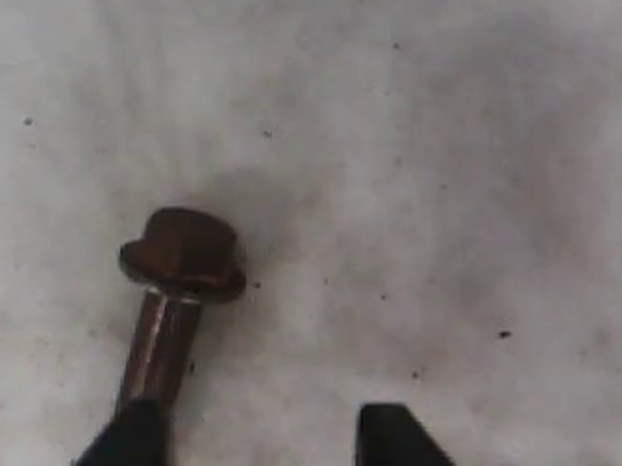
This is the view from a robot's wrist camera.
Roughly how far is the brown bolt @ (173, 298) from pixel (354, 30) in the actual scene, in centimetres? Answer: 5.0 centimetres
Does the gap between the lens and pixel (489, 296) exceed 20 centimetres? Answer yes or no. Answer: No
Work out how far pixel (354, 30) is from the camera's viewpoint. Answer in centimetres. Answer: 14.0 centimetres
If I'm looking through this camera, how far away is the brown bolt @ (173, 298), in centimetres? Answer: 14.1 centimetres
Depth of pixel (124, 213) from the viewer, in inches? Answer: 6.1 inches
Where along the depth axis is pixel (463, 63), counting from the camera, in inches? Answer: 5.4 inches
